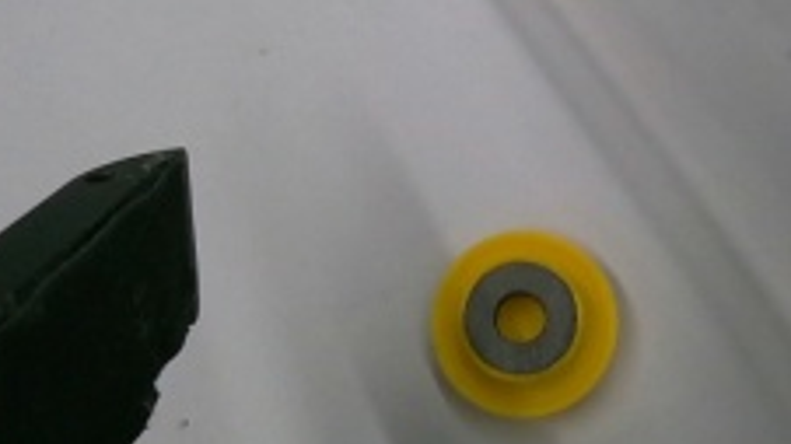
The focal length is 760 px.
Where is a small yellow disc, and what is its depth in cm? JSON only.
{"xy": [512, 393], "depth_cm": 11.8}
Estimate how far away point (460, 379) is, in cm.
12.1
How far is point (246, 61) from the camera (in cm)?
16.1
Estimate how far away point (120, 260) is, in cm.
7.3
